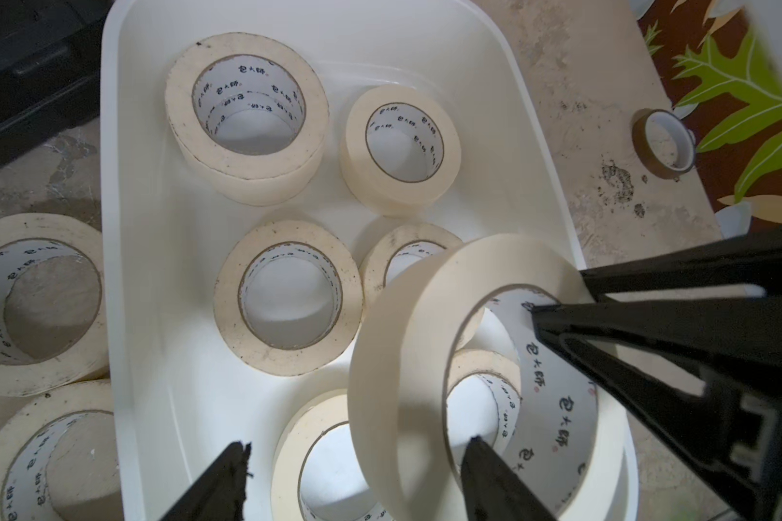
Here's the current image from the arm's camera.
How distant is the masking-tape roll at (x=389, y=108) from the gripper fingertips? In m, please. A rough figure will do. Leave out the unit.
Answer:
0.31
